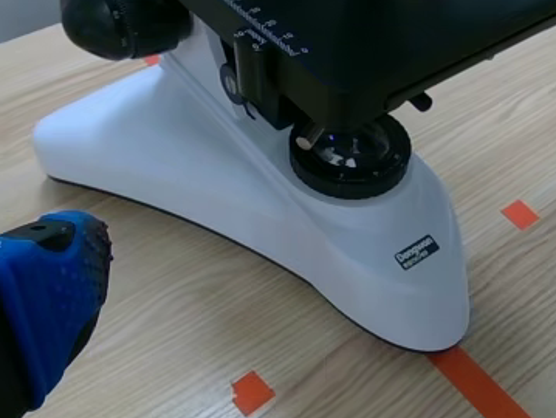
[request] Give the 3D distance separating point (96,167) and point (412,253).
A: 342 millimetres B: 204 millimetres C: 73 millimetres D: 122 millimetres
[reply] B
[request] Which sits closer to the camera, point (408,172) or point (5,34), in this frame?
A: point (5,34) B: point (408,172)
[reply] B
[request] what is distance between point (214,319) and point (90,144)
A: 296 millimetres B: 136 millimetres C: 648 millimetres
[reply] B
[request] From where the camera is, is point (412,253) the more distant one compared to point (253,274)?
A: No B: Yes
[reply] A
